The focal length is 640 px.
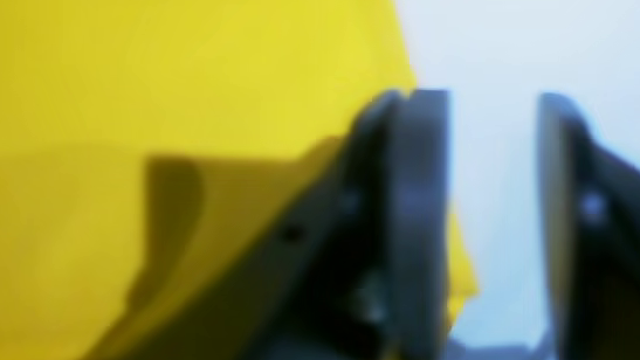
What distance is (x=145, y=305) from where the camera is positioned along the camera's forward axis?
18.9 centimetres

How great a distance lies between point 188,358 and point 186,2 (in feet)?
0.41

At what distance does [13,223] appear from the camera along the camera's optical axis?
0.18 m

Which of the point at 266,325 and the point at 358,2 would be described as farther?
the point at 358,2

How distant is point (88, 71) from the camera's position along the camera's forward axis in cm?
17.5

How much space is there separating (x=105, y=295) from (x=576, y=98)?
148 mm

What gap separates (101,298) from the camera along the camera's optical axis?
187 millimetres

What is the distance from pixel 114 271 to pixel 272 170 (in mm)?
48

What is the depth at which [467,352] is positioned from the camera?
21.0 centimetres

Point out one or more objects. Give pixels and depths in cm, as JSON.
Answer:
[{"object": "T-shirt", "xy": [28, 57], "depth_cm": 17.2}]

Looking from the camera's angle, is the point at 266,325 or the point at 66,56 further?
the point at 66,56

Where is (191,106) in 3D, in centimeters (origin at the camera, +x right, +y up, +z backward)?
(-3.1, 1.9, -18.0)

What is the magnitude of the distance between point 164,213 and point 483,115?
9.4 centimetres

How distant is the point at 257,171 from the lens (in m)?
0.19

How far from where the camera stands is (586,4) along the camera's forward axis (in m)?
0.19

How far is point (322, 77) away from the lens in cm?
18.3

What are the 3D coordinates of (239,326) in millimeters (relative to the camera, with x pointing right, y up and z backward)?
(-8, -16, -72)
